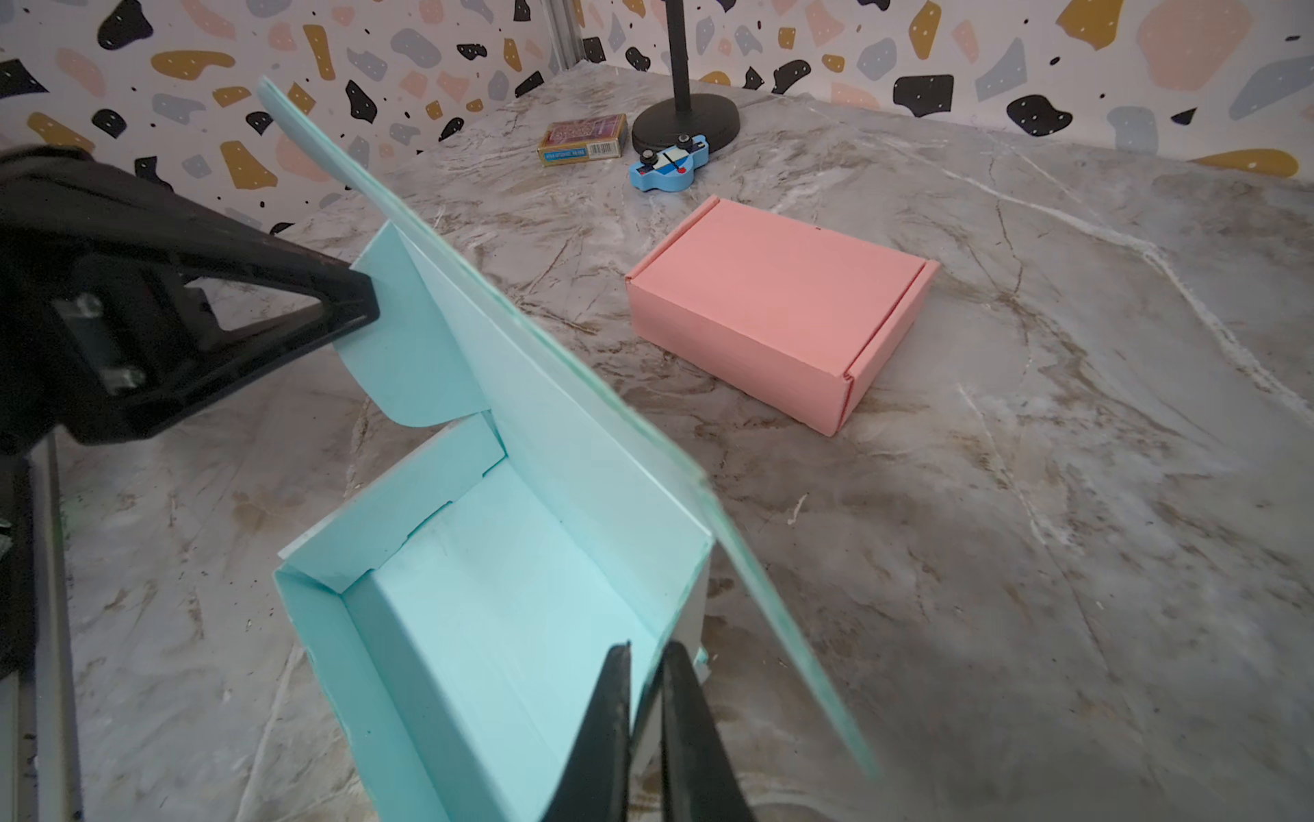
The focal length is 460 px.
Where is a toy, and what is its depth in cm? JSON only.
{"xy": [664, 169], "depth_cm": 42.2}
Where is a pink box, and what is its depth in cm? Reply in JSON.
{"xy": [782, 303], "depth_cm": 25.8}
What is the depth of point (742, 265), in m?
0.28
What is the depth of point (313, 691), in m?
0.22
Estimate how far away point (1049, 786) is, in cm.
15.7
